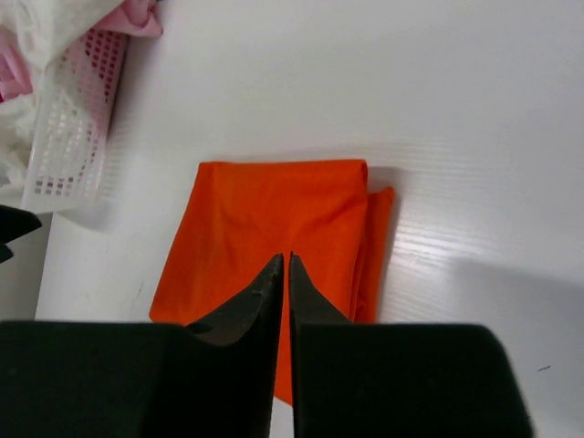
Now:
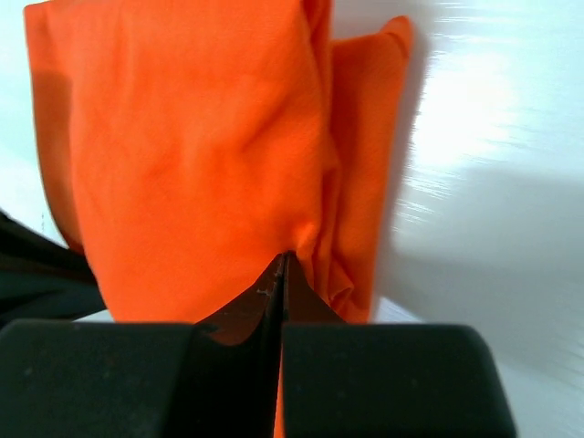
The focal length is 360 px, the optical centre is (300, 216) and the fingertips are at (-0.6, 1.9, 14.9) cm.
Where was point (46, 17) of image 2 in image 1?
[213, 169]
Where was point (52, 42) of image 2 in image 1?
[212, 179]
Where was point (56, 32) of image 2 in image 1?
[216, 175]
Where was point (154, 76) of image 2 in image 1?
[281, 195]
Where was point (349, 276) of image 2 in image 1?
[364, 300]
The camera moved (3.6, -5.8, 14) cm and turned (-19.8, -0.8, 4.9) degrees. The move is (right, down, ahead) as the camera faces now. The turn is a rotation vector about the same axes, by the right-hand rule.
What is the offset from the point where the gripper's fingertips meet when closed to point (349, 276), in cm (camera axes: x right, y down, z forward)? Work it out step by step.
Same point in image 1: (364, 300)
Lens distortion: small
Corrected for the turn = (364, 300) rotated by (19.8, 0.8, -4.9) degrees = (370, 168)
Parallax in y = 168 - 276 = -108 px
Pixels from centre = 168 - 216 = -48 px
Depth = (focal length * move down - pixels from centre * move ahead) / parallax = (360 * (-5.8) - (-48) * 14) / (-108) = (-2088 - (-672)) / (-108) = -1416 / (-108) = 13.1 cm
Right of the camera = (x - centre x) * depth / focal length = (349 - 300) * 13.1 / 360 = 1.8 cm
Down from the camera = (y - centre y) * depth / focal length = (276 - 216) * 13.1 / 360 = 2.2 cm
From the fingertips = (right, down, depth) - fingertips = (1.8, 2.2, 13.1) - (-0.6, 1.9, 14.9) = (2.4, 0.3, -1.8) cm
Between the fingers? maybe
